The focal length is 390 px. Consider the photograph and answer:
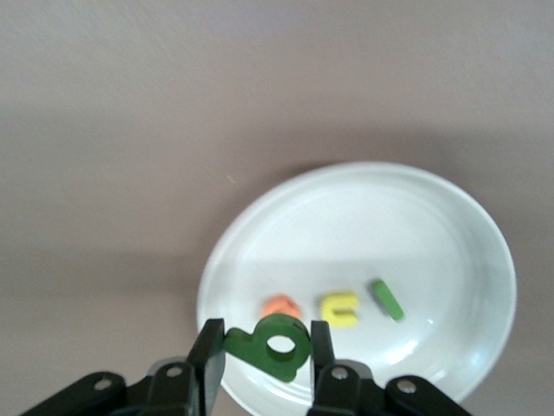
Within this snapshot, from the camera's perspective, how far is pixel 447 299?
255 mm

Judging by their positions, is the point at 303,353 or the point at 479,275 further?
the point at 479,275

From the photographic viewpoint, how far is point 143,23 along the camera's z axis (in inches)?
8.18

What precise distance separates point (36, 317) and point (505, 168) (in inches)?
12.67

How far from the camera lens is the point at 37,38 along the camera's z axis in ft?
0.690

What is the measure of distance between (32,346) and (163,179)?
15.5cm

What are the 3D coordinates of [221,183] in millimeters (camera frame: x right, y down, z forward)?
(-33, -15, 235)

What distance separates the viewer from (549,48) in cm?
21.1

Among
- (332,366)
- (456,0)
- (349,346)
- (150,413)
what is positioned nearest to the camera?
(150,413)

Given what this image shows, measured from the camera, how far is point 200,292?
22.5cm

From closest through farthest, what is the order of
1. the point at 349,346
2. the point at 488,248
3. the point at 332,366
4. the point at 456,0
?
the point at 332,366, the point at 456,0, the point at 488,248, the point at 349,346

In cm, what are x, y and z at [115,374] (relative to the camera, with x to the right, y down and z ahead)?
(-4.8, 5.0, 11.7)

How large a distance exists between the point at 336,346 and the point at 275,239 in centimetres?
9.2

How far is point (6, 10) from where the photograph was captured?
20.6 cm

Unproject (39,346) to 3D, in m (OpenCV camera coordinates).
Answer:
(-0.164, 0.095, 0.271)

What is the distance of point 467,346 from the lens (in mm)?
255

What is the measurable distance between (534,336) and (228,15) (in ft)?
0.980

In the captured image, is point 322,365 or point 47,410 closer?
point 47,410

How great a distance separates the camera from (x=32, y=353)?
0.274m

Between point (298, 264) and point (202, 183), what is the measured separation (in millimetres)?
79

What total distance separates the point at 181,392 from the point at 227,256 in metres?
0.123

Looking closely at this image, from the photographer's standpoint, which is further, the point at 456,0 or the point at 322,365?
the point at 456,0

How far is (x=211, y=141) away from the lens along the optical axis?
22.8cm
